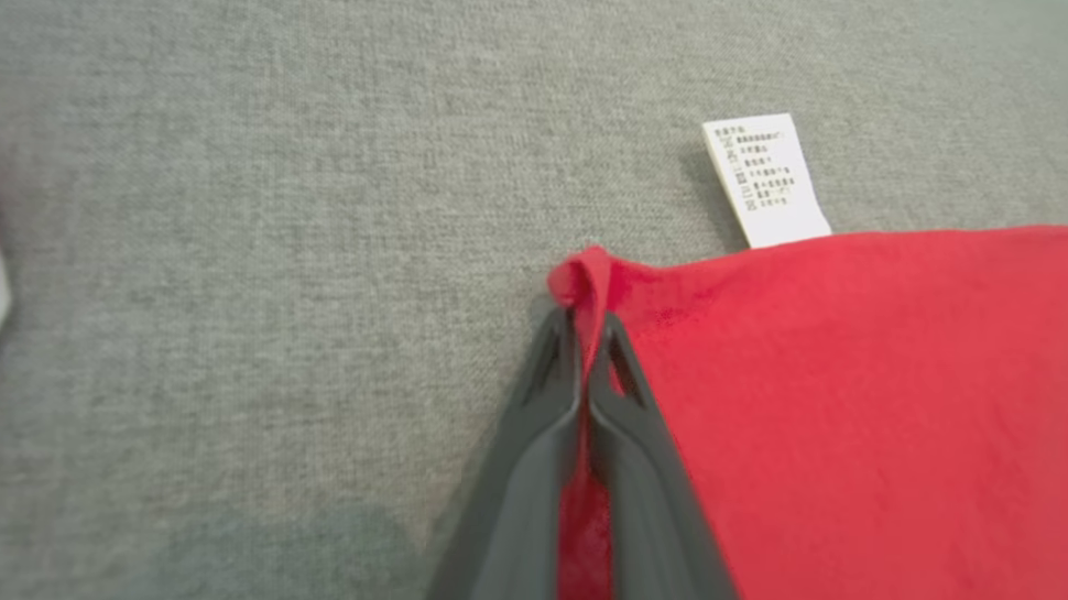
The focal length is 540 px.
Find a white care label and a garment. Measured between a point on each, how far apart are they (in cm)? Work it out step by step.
White care label: at (766, 180), depth ≈ 12.3 cm
Garment: at (941, 449), depth ≈ 11.3 cm
Gap across the image ≈ 6.9 cm
Depth gap = 12.3 − 11.3 = 1.0 cm
Distance = √(gap across the image² + depth gap²) = √(6.9² + 1.0²) = 7.0 cm
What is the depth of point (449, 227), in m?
0.100
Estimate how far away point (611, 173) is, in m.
0.118
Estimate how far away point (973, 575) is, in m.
0.103
